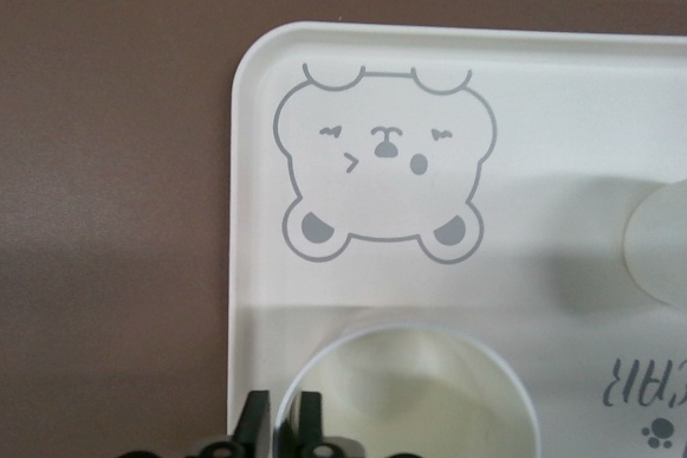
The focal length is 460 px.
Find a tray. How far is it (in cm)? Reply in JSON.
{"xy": [454, 176], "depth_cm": 21.3}
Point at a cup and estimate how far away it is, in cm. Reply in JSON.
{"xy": [407, 386], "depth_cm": 20.7}
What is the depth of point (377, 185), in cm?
21.2
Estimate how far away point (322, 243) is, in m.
0.213
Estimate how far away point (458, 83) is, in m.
0.211
